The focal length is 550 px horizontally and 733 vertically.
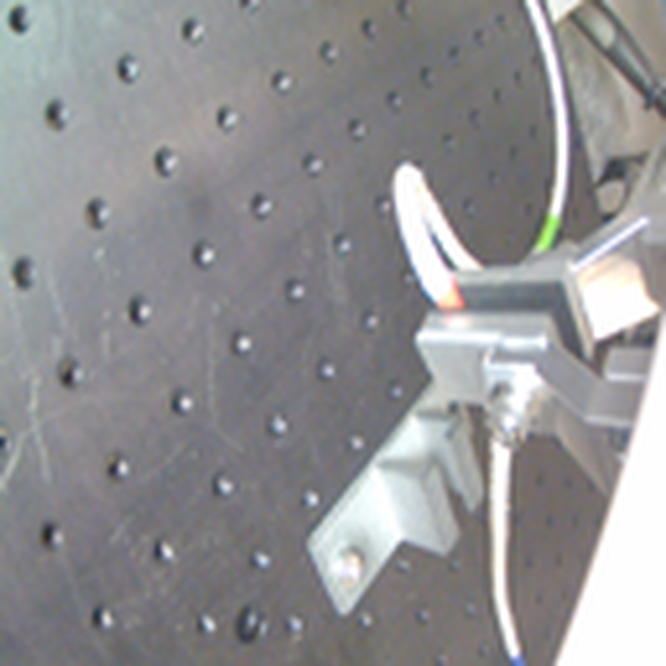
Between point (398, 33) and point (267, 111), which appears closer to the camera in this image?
point (267, 111)

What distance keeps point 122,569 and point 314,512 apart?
0.07m

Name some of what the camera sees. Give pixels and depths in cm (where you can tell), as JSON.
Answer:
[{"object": "cable", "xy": [424, 241]}, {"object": "fixture", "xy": [392, 507], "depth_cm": 20.9}]

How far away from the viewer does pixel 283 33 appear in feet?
0.60

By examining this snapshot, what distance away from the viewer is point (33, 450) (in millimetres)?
132

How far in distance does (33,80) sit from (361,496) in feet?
0.50

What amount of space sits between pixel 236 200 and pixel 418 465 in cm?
9.7

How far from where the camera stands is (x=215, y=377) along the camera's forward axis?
0.548ft

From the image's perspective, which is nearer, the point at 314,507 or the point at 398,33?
the point at 314,507

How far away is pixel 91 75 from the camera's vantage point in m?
0.14

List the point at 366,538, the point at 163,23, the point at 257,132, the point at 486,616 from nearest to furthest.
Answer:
the point at 163,23 < the point at 257,132 < the point at 366,538 < the point at 486,616

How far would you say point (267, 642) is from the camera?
0.18 meters

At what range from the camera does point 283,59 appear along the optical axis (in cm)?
18.2

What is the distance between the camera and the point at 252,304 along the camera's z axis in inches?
6.88

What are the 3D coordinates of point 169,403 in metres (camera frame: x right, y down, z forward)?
(-0.047, 0.016, 0.157)

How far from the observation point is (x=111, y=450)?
5.76 inches

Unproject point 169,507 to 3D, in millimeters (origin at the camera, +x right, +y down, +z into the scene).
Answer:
(-48, 40, 157)

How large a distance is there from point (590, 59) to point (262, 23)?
0.65 meters
